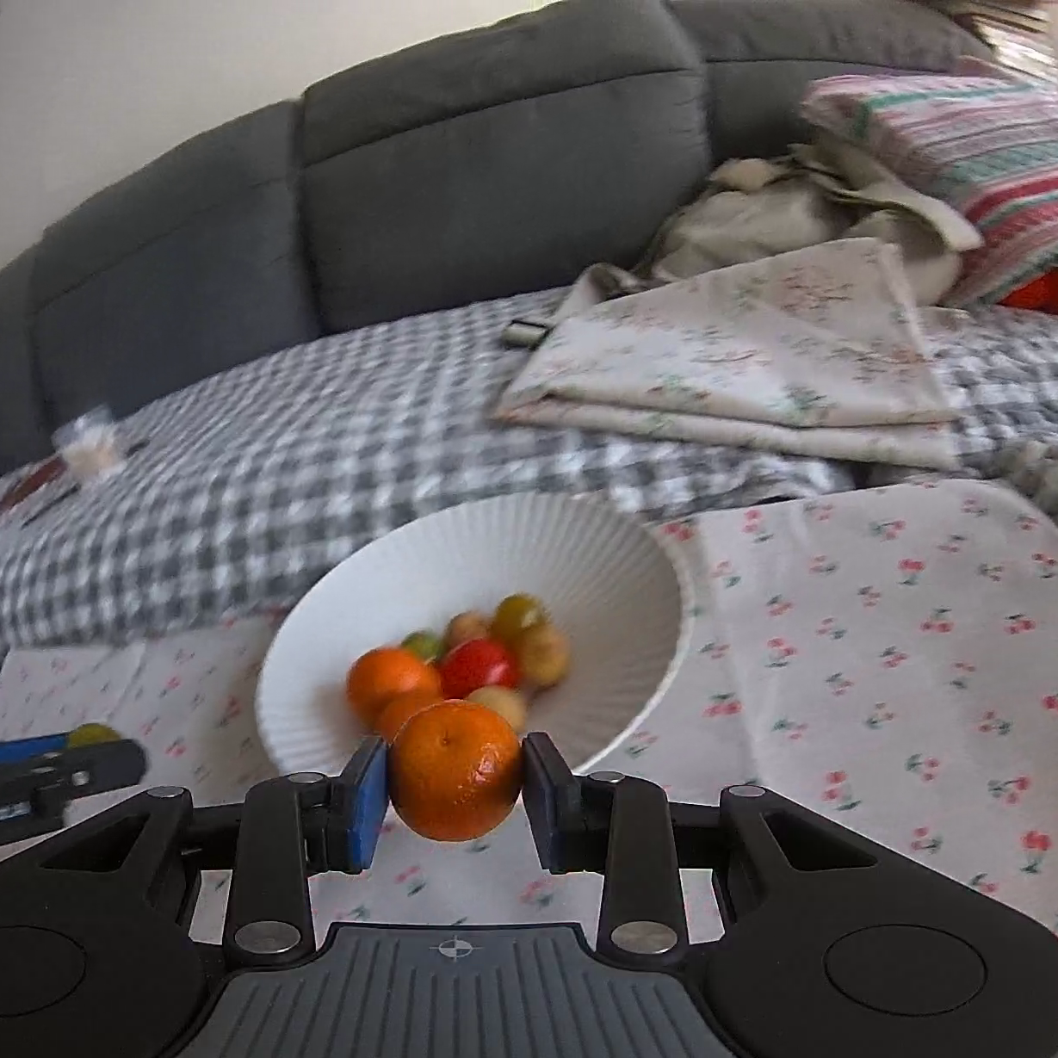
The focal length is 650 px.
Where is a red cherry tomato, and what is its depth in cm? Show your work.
Location: (478, 662)
Endpoints: (441, 674), (512, 658)
Size in the image = √((512 − 441)² + (674 − 658)²) = 73 px
Actual size ≈ 3.4 cm
Distance = focal length × actual size ÷ size in the image = 650 × 3.4 ÷ 73 = 30.3 cm
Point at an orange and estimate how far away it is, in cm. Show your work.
Location: (454, 759)
Endpoints: (455, 700), (455, 841)
Size in the image = 841 − 700 = 141 px
Actual size ≈ 2.9 cm
Distance = focal length × actual size ÷ size in the image = 650 × 2.9 ÷ 141 = 13.4 cm
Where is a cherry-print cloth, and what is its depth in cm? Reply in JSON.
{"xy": [912, 662], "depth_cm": 23.9}
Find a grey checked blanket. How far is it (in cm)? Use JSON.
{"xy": [286, 460], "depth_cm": 47.4}
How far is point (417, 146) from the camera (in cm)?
71.2
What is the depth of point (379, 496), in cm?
42.2
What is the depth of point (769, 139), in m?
0.598
